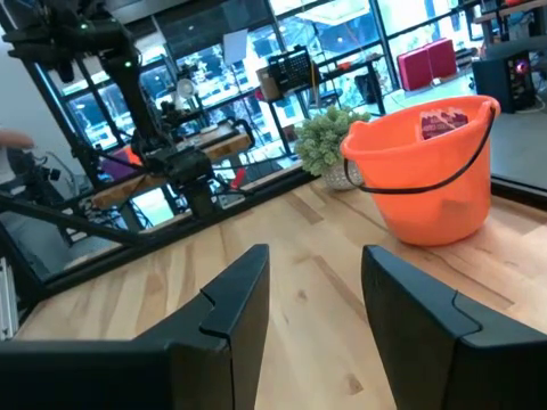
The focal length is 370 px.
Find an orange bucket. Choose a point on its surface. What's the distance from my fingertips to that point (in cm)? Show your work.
Where the fingertips would meet: pixel (325, 265), depth: about 10.9 cm
Orange bucket: pixel (424, 174), depth: about 34.9 cm
Ahead = object depth - fingertip depth = 34.9 - 10.9 = 24.0 cm
Right of the fingertips: about 11.7 cm
Down from the fingertips: about -4.4 cm
Total distance = sqrt(ahead^2 + right^2 + down^2) = sqrt(24.0^2 + 11.7^2 + (-4.4)^2) = 27.1 cm
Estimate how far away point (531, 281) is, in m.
0.320
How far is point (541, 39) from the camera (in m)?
3.099
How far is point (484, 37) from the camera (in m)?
3.460
